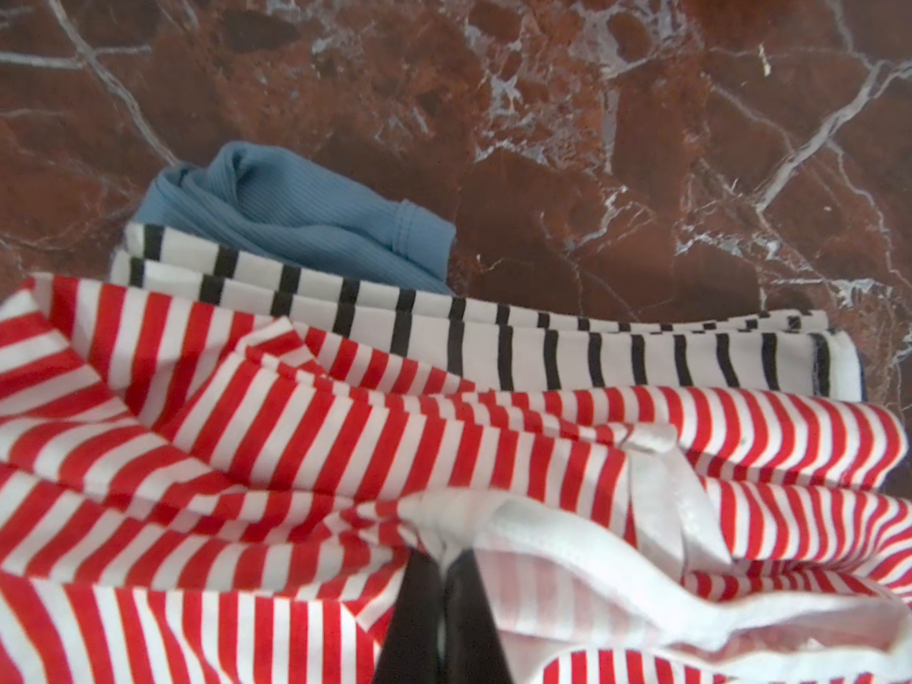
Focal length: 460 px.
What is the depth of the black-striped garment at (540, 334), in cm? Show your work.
Physical size ≈ 27.0 cm
Opposite edges: (108, 278), (861, 377)
Apparent size = √((861 - 108)² + (377 - 278)²) = 759 px
Depth = focal length × physical size / apparent size = 460 × 27.0 / 759 = 16.4 cm
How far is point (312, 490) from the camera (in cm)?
12.6
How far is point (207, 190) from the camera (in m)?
0.157
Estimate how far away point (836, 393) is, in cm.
17.3
